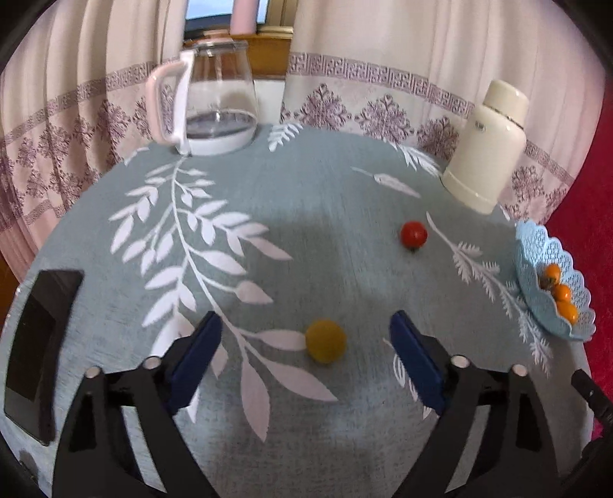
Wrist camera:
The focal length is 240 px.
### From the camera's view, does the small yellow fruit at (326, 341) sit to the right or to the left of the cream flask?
left

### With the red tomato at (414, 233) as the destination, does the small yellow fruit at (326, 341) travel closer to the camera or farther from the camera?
farther

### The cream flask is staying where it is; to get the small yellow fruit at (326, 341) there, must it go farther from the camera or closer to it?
farther

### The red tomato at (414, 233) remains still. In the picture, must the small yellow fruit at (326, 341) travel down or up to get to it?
up

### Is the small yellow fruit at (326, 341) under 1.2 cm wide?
no

